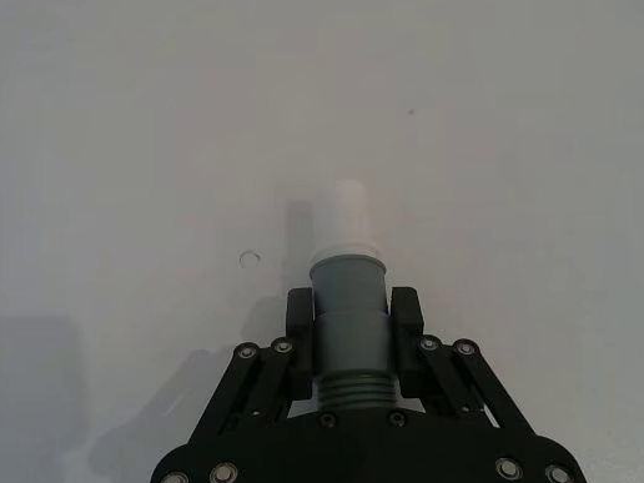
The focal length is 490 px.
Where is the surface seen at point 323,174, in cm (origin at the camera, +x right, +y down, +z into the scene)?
(0.1, -2.6, 19.1)

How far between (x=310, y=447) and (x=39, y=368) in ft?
0.353

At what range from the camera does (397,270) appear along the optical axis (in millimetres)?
173

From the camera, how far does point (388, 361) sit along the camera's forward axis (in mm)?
146

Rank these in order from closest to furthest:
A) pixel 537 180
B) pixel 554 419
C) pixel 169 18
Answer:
pixel 554 419
pixel 537 180
pixel 169 18

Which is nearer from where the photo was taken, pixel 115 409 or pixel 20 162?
pixel 115 409

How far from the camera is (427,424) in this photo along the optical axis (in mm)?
108

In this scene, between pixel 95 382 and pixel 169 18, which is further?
pixel 169 18

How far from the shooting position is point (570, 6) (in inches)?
8.61

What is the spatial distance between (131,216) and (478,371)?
0.133 meters

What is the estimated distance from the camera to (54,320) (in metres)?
0.168

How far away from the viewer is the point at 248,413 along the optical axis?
0.407 ft

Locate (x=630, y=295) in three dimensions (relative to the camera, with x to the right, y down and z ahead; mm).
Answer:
(106, 18, 163)

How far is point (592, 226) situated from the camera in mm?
175

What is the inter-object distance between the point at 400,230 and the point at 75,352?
119mm

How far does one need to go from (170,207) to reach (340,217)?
0.215 ft

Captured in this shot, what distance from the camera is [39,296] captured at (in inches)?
6.73

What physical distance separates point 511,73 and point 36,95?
7.81 inches

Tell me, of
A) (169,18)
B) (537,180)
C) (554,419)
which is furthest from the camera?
(169,18)

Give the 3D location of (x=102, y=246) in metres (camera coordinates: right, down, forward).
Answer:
(-0.079, 0.002, 0.179)

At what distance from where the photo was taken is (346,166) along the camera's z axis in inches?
7.53

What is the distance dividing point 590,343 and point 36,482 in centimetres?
17.9

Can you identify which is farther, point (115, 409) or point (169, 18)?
point (169, 18)
